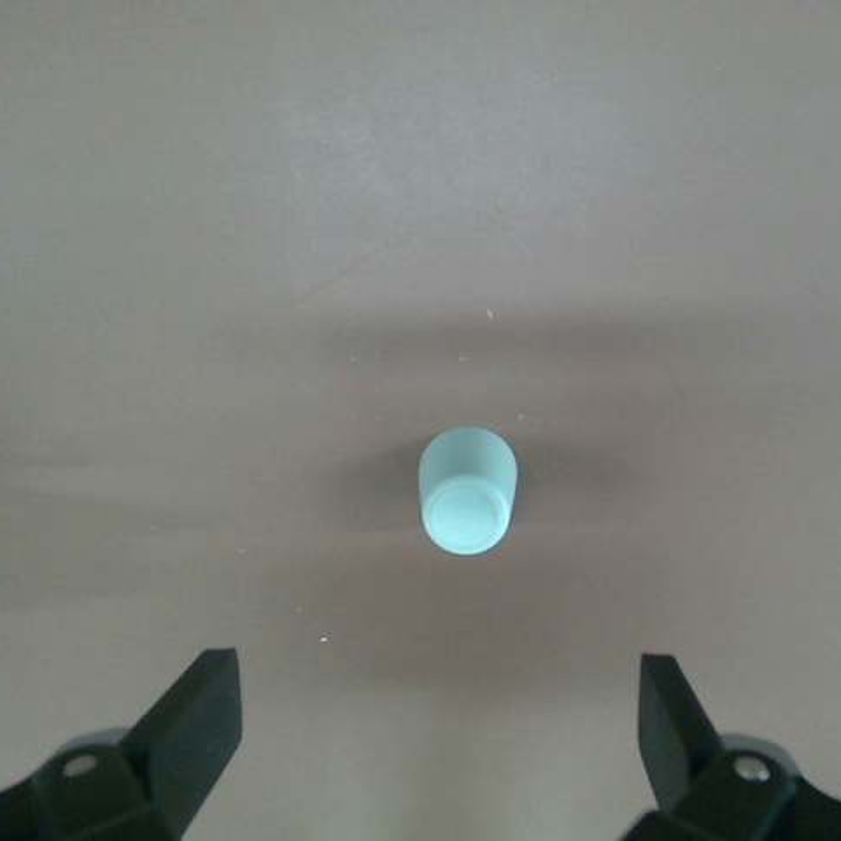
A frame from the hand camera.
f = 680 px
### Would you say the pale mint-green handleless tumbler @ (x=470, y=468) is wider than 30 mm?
Yes

